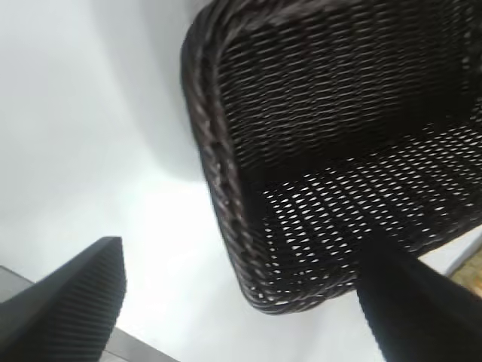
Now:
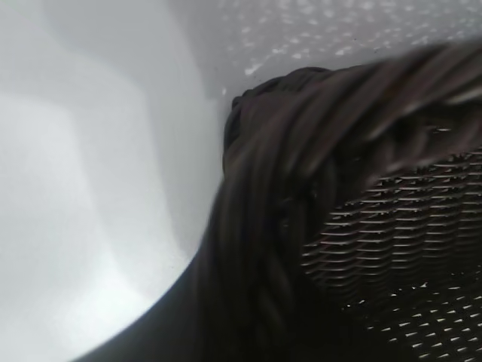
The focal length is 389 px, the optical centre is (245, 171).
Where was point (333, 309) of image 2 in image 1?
on the gripper
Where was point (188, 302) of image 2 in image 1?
on the gripper
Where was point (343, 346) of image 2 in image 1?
on the gripper
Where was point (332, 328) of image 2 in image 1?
on the gripper
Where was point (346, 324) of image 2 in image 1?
on the gripper
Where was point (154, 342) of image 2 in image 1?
on the gripper
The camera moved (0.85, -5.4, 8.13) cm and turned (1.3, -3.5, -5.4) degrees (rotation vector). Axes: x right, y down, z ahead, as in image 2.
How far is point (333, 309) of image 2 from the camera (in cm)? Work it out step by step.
Match in image 1: it moves with the camera, so can't triangulate
Depth ≈ 7.9 cm
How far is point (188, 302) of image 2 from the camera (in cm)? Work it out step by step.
Match in image 1: it moves with the camera, so can't triangulate
Depth ≈ 8.0 cm
